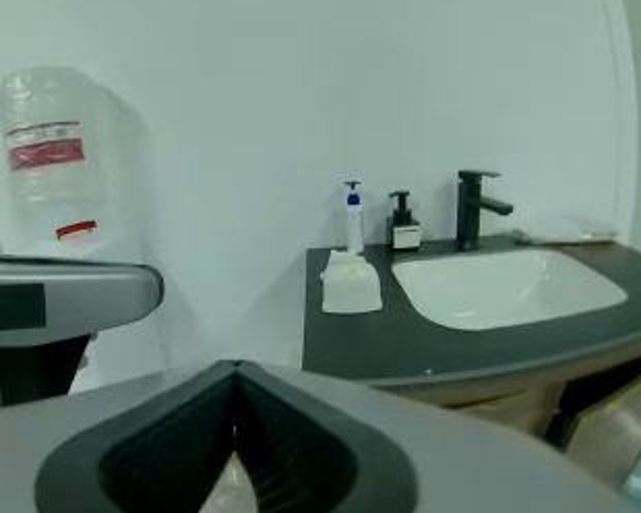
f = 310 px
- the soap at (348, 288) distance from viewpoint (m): 0.506
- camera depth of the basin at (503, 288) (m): 0.697
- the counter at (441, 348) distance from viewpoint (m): 0.413
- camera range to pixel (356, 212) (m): 0.727
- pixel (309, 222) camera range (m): 0.808
